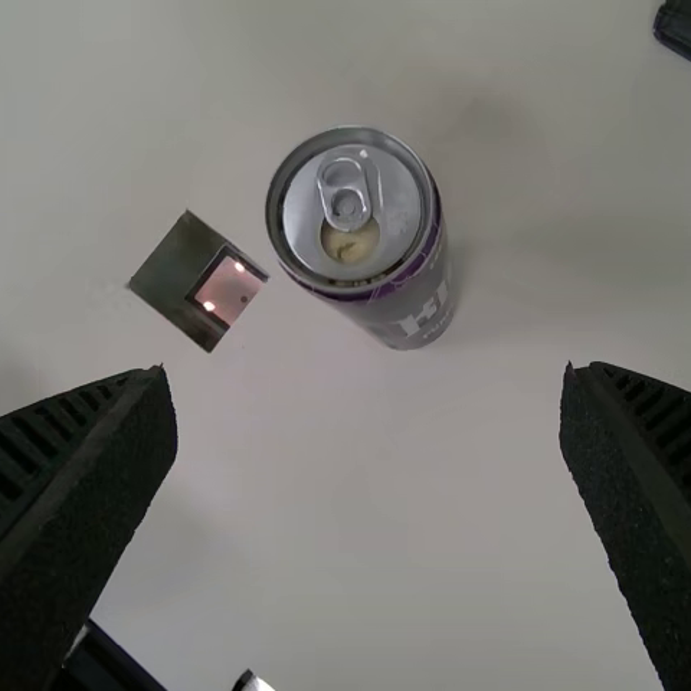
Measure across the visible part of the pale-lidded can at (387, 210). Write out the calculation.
Real size ≈ 5.2 cm
Opposite edges: (326, 299), (422, 161)
Size in the image = √((422 − 326)² + (299 − 161)²) = 168 px
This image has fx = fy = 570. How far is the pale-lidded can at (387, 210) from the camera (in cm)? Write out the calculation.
Depth = focal length × real size / size in the image = 570 × 5.2 / 168 = 17.6 cm
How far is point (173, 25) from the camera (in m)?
0.359
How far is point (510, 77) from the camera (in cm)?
33.2
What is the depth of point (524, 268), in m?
0.319
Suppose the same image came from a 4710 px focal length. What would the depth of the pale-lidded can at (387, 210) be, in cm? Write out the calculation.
Depth = focal length × real size / size in the image = 4710 × 5.2 / 168 = 145.8 cm
